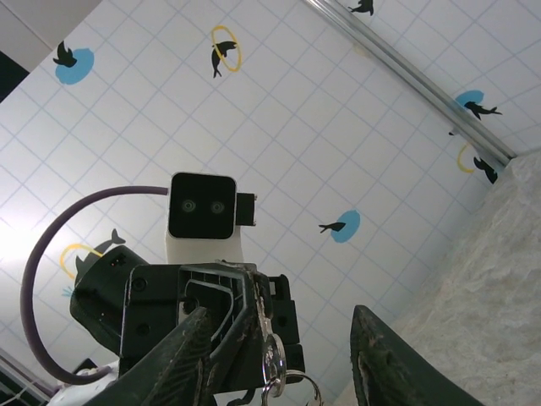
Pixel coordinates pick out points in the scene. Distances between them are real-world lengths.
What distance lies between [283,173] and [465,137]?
455mm

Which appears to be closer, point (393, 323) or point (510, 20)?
point (510, 20)

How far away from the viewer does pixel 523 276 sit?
48.4 cm

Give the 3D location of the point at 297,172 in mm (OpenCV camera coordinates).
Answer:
(55, -71, 754)

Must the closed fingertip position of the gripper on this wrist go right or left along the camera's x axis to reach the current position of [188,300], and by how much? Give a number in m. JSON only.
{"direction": "left", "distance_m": 0.047}

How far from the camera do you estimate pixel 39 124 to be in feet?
2.306

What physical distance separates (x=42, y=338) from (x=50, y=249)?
0.181m

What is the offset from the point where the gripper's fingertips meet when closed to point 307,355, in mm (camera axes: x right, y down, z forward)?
(71, 299, 627)

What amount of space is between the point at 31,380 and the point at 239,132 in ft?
2.147

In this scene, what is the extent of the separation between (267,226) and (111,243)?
33.6 centimetres

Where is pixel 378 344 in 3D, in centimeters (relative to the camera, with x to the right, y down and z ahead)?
(2.3, 3.0, 7.1)

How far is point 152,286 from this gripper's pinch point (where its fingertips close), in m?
0.112

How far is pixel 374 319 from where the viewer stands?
0.266 feet

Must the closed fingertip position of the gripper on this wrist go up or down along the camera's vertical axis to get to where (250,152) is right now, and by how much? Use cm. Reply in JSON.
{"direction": "up", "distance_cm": 14.9}

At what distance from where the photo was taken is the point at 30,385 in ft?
2.081

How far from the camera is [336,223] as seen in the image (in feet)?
2.468

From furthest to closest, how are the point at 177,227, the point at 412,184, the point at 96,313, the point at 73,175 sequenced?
the point at 412,184 → the point at 73,175 → the point at 96,313 → the point at 177,227

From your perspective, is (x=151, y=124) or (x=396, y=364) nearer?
(x=396, y=364)

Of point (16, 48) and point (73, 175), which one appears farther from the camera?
point (16, 48)

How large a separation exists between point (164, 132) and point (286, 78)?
0.306 m

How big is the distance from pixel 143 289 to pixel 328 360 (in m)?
0.647

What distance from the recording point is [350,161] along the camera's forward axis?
0.768 metres

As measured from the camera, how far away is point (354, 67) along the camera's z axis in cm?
78.6

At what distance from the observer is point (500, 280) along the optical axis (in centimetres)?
51.8

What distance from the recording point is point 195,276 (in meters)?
0.175

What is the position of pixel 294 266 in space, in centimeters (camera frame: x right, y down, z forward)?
(4.6, 13.9, 73.5)

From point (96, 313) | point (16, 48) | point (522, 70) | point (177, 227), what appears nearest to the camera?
point (177, 227)
